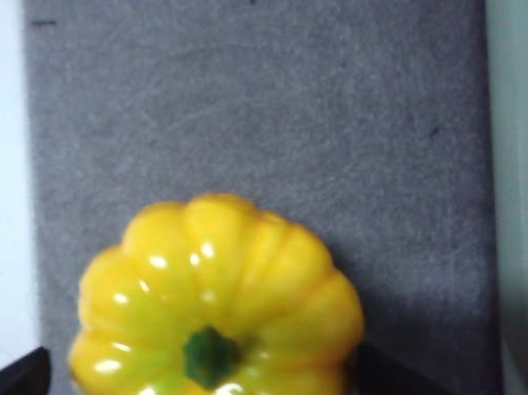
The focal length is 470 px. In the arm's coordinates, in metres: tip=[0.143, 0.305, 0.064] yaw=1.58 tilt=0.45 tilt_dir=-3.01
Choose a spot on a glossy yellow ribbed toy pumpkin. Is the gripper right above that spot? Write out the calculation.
Glossy yellow ribbed toy pumpkin: pixel (215, 343)
Going straight down, the gripper lands at: (206, 361)
Offset right in the picture ≈ 0.002 m
Offset up in the picture ≈ 0.007 m
Picture right, in the arm's axes = (cos(yaw), sin(yaw)) = (cos(1.58), sin(1.58)) = (-0.009, 1.000)
Picture up, in the arm's axes = (-sin(yaw), cos(yaw)) = (-1.000, -0.009)
Move = offset right · picture right + offset up · picture up = 0.002 · (-0.009, 1.000) + 0.007 · (-1.000, -0.009) = (-0.007, 0.002) m
Goal = tip + move = (0.143, 0.305) + (-0.007, 0.002) = (0.136, 0.307) m
Distance to move = √((-0.007)² + 0.002²) = 0.007 m
Lined up (within 0.02 m)? 0.007 < 0.02, so yes
